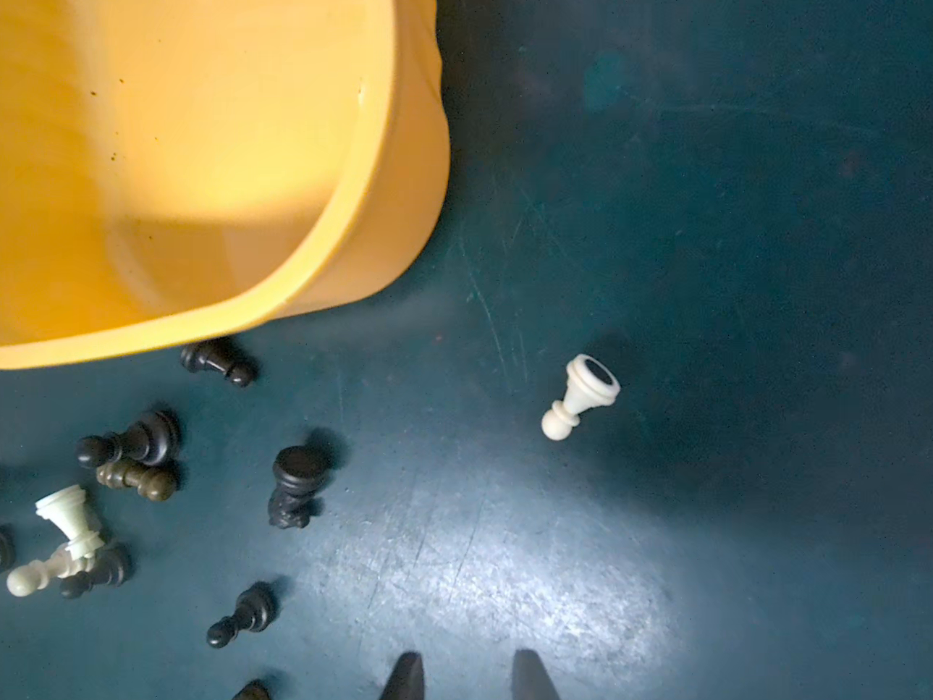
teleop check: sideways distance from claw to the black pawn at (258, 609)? Left by 7.6 centimetres
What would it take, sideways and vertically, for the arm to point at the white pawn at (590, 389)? Right by 3.9 centimetres / up by 3.1 centimetres
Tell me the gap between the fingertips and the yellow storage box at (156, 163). Approx. 19.9 centimetres
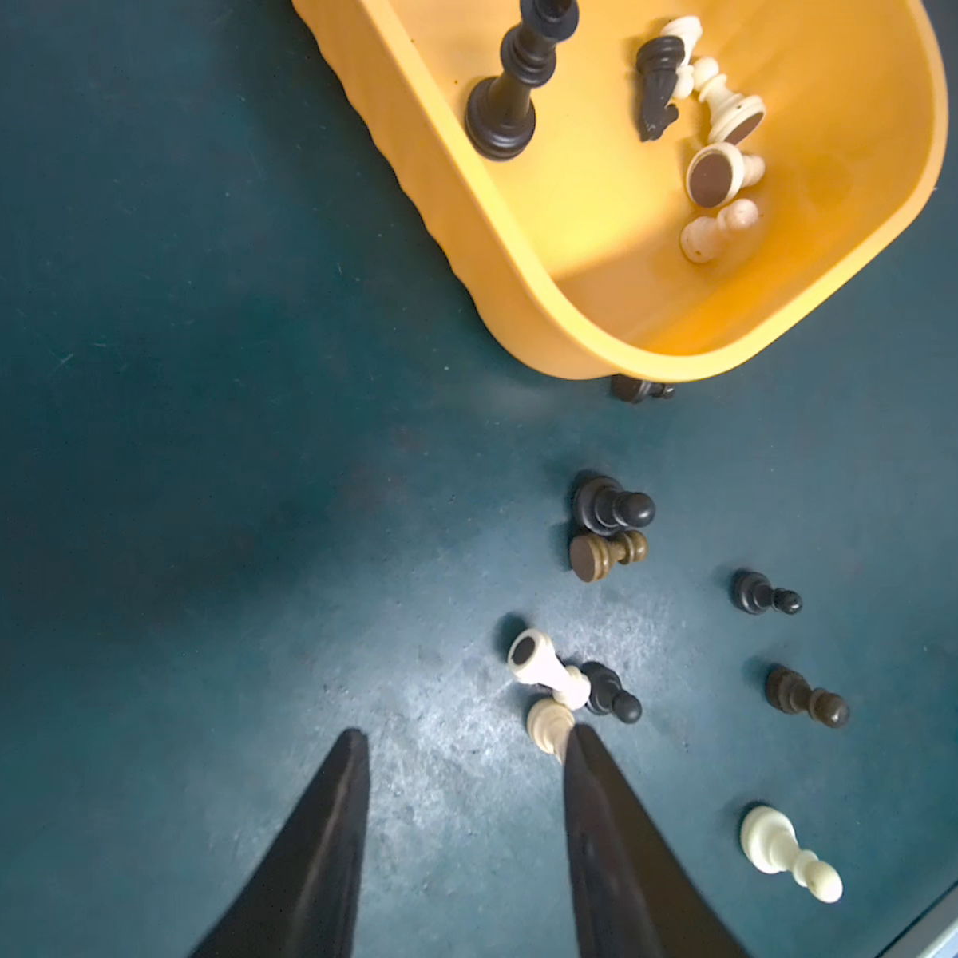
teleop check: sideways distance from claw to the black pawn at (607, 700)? Right by 5.0 centimetres
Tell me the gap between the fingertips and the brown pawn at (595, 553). Approx. 10.2 centimetres
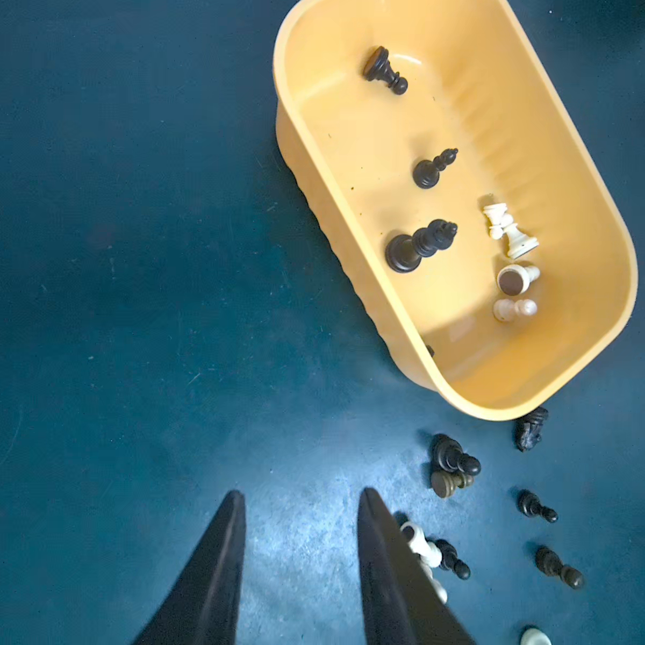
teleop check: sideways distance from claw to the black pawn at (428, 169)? Right by 9.0 centimetres
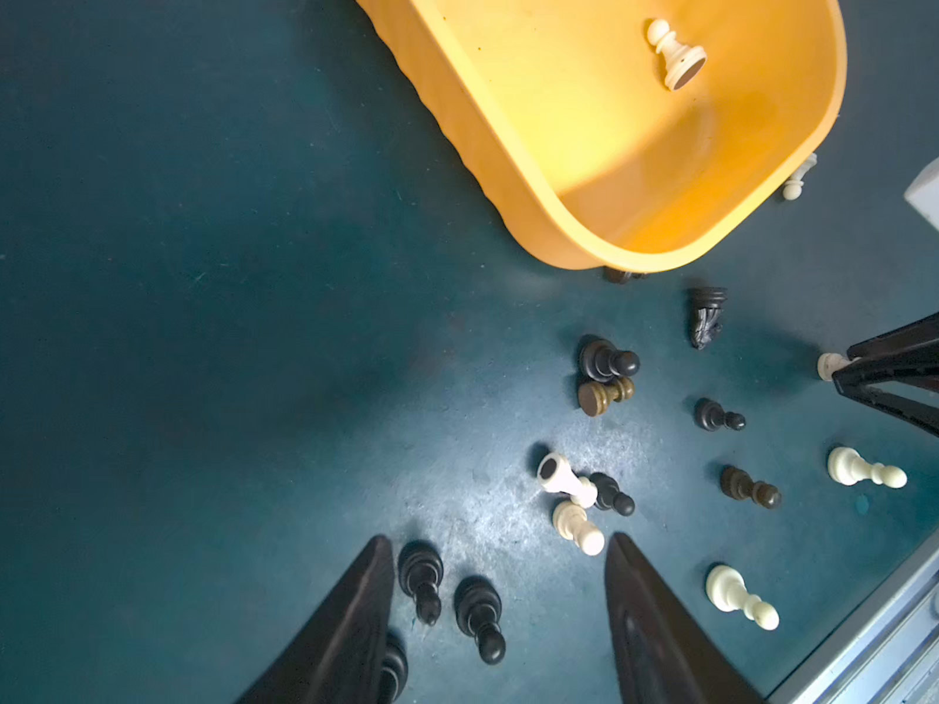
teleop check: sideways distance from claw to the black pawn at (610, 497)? Right by 5.4 centimetres
